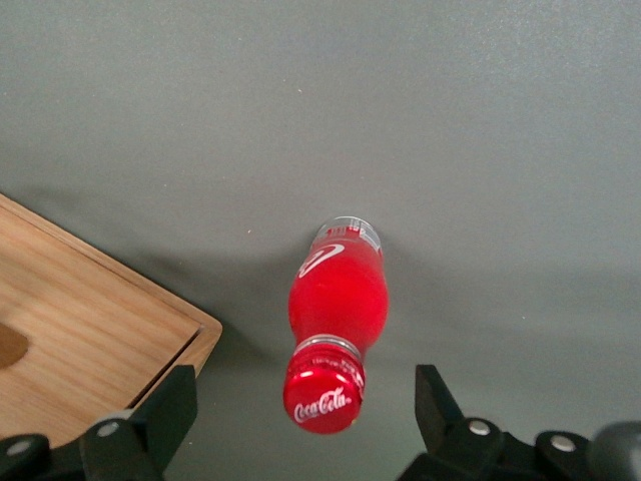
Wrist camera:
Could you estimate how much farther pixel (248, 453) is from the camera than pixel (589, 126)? The distance from the camera to pixel (248, 453) exceeds that to pixel (589, 126) by 0.095 meters.
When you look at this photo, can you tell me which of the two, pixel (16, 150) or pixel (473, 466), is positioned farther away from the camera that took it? Between pixel (16, 150) and pixel (473, 466), the one lying at greater depth is pixel (16, 150).
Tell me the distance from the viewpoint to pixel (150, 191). Pixel (150, 191) sits 0.303 meters from the camera.
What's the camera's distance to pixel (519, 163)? The depth at pixel (519, 163) is 0.278 meters.
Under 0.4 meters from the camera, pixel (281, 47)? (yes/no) yes
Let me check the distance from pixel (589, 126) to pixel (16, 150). Going straight from pixel (589, 126) to pixel (16, 150) covers 0.431 meters.
